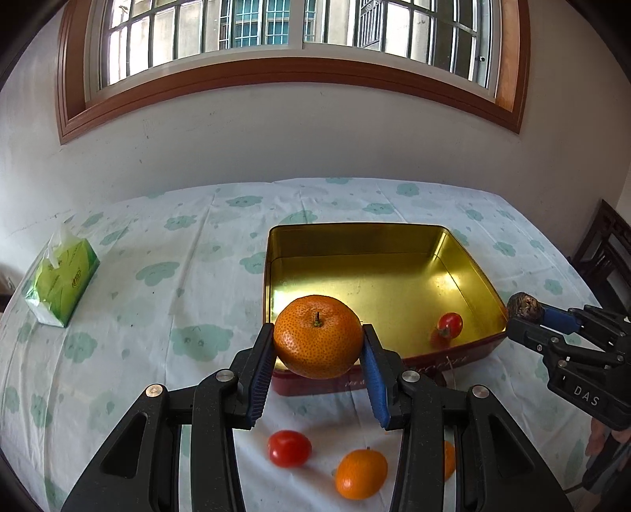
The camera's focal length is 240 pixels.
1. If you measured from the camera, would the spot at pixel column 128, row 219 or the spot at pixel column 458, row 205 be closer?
The spot at pixel column 128, row 219.
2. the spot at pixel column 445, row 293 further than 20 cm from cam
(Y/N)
Y.
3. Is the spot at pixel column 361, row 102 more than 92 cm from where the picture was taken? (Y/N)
N.
